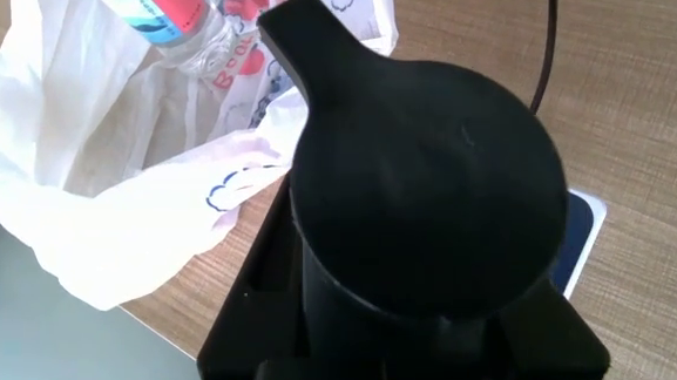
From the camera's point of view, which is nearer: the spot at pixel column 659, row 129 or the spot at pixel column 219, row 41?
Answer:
The spot at pixel column 659, row 129 is nearer.
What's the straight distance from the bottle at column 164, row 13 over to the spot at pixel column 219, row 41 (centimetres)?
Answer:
It comes to 4.3 centimetres.
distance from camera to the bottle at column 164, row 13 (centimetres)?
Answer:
It's 26.0 centimetres away.
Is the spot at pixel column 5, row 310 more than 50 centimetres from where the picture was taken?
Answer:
yes
